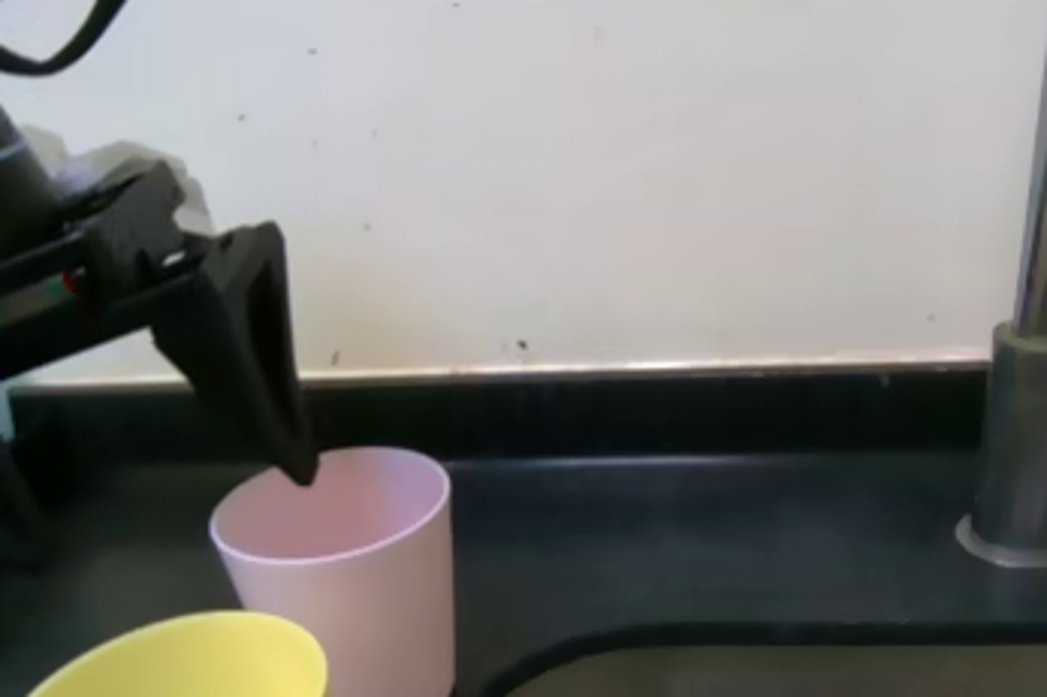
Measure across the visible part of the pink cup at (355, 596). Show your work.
Actual span ≈ 6.5 cm
Edges: (243, 602), (451, 591)
Span in pixels = √((451 - 243)² + (602 - 591)²) = 208 px
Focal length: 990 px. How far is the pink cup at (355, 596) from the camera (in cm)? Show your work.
Distance = focal length · actual span / span in pixels = 990 · 6.5 / 208 = 30.9 cm
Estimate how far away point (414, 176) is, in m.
0.463
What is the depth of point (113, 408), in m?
0.508
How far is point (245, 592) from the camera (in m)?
0.304
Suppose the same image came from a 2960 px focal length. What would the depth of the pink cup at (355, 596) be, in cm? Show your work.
Distance = focal length · actual span / span in pixels = 2960 · 6.5 / 208 = 92.5 cm
